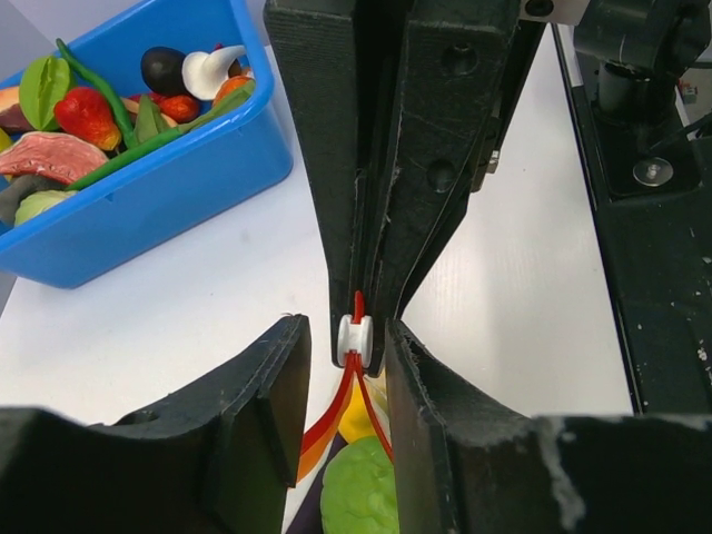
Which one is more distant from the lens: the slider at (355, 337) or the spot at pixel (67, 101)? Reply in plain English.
the spot at pixel (67, 101)
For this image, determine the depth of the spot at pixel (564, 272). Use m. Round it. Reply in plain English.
The camera is 0.40 metres from the spot at pixel (564, 272).
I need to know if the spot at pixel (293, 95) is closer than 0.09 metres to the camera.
No.
